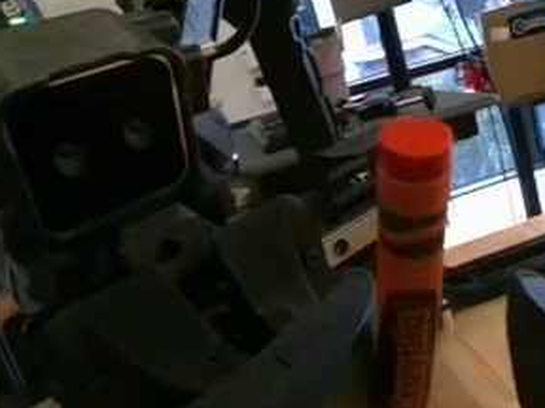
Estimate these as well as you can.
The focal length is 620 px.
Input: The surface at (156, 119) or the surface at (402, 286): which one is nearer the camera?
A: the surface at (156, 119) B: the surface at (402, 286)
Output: B
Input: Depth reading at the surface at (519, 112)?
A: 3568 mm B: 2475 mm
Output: B
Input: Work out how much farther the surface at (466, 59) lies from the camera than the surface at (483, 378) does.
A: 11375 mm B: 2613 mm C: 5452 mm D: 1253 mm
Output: B
